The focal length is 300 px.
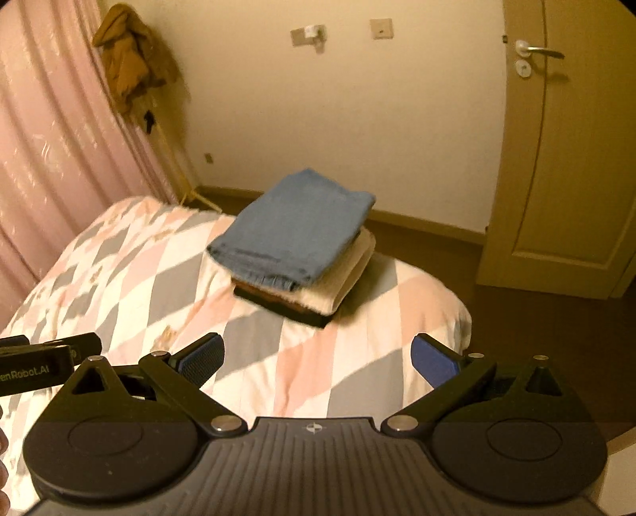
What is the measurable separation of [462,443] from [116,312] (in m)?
0.819

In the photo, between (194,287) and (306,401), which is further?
(194,287)

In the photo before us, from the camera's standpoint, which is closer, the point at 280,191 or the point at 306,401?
the point at 306,401

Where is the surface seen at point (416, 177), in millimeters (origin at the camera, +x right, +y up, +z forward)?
(469, 455, 1329)

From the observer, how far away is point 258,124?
1.520 metres

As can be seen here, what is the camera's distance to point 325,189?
0.584 meters

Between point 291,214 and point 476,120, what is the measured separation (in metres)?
0.946

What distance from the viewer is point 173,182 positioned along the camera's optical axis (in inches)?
76.76

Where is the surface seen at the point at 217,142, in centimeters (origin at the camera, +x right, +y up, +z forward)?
(-68.8, 87.0, 178.1)

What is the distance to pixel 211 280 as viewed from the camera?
67.9 cm

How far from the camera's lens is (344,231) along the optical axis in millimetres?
502

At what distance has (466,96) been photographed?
0.912 m

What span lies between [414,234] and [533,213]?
28.66 inches

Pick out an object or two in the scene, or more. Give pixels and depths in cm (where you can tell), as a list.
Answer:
- brown garment (131, 56): 105.0 cm
- closed door (565, 159)

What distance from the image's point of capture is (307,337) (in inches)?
20.81

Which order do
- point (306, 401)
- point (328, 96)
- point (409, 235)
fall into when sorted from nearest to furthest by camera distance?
point (306, 401) < point (328, 96) < point (409, 235)

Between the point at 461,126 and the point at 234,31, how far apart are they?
3.906ft

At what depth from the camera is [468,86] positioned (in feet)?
2.873
